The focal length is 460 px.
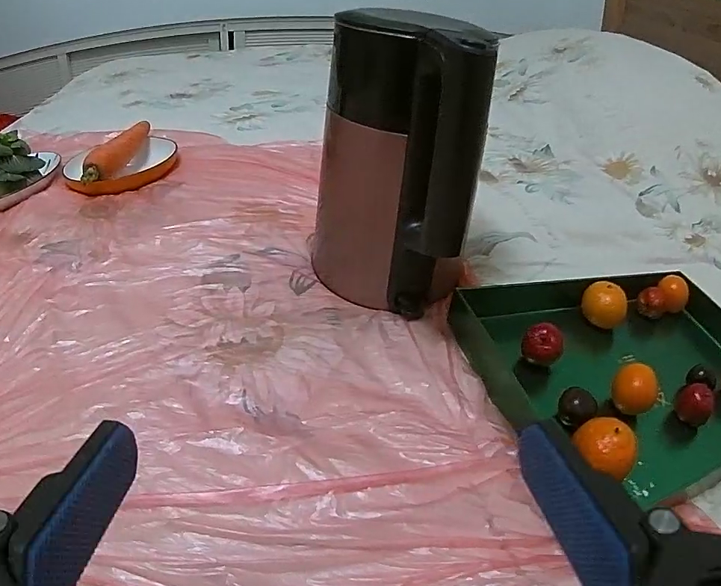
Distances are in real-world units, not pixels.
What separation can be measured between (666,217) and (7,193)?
92.8cm

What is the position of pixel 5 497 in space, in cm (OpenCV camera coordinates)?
(-20.5, 12.2, 19.0)

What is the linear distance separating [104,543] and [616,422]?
29.2 centimetres

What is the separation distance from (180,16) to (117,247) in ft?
5.88

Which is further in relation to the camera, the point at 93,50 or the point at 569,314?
the point at 93,50

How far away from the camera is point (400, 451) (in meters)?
0.25

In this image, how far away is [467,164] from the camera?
26.4 centimetres

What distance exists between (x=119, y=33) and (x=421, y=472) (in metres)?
2.19

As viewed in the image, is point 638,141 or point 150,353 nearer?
point 150,353

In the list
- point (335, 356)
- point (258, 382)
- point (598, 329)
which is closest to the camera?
point (258, 382)

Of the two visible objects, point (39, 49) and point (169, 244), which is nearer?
point (169, 244)

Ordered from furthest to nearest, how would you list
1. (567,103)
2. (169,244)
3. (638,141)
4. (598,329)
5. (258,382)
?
(567,103) > (638,141) > (169,244) > (598,329) > (258,382)

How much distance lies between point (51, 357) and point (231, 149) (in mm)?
416

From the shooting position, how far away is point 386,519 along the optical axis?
214mm

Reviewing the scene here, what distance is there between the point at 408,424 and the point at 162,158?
51.3cm

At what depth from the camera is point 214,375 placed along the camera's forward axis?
0.965 feet

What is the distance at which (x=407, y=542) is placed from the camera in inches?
8.02

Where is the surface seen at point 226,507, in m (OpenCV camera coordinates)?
(-0.068, 0.111, 0.211)

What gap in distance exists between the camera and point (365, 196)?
1.144ft

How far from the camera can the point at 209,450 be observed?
9.53 inches

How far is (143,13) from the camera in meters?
1.60

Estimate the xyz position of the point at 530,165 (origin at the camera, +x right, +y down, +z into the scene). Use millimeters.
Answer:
(272, -200, 675)

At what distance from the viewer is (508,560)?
0.20 metres
